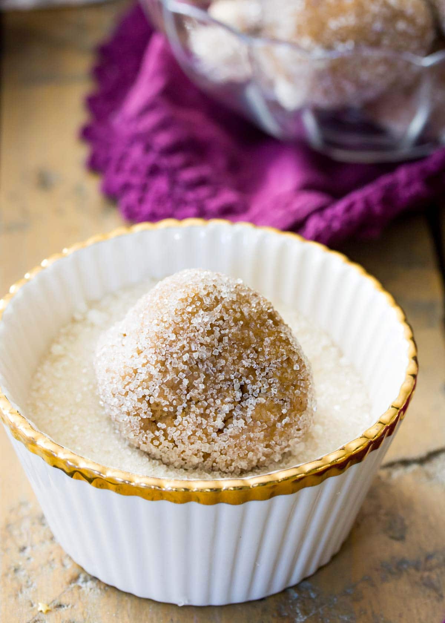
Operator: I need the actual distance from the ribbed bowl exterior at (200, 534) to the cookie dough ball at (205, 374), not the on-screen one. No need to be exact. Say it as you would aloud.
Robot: three centimetres
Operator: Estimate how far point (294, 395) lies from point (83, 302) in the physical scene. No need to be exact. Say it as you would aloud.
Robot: seven centimetres
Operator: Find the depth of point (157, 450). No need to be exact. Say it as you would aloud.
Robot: twenty-three centimetres
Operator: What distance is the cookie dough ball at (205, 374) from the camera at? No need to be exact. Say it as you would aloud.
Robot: twenty-three centimetres
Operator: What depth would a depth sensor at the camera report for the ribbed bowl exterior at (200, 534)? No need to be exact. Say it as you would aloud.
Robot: twenty-two centimetres
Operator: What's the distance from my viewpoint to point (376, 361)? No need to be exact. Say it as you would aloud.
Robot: twenty-five centimetres
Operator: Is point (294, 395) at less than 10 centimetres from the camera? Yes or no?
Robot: no
